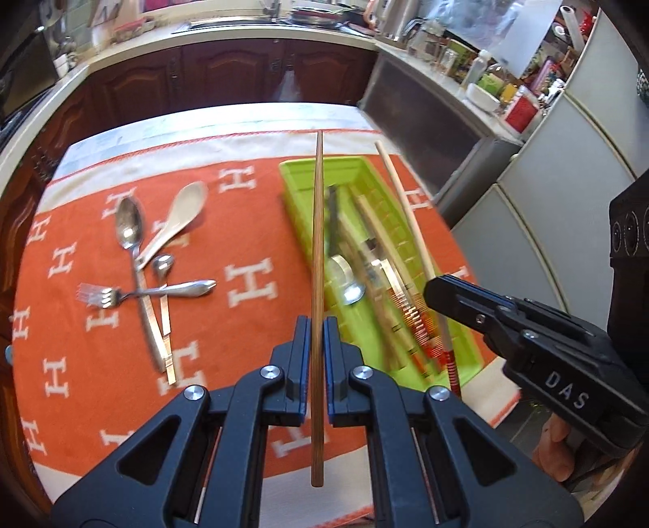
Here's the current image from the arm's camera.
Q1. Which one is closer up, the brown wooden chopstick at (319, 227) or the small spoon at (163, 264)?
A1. The brown wooden chopstick

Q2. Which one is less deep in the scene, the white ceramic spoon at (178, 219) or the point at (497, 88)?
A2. The white ceramic spoon at (178, 219)

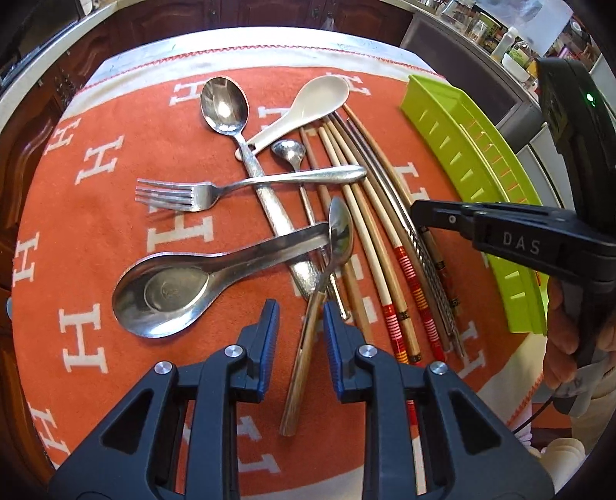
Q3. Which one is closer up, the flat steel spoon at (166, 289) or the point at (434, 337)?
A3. The flat steel spoon at (166, 289)

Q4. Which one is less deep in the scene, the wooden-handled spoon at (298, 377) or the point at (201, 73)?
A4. The wooden-handled spoon at (298, 377)

